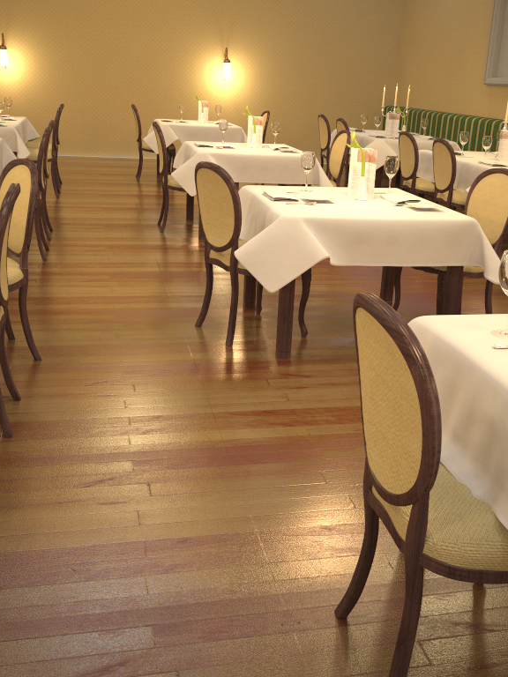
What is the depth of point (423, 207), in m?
4.193
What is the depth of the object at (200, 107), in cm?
1029.3
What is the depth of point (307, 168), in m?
4.555
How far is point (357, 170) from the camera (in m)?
4.301
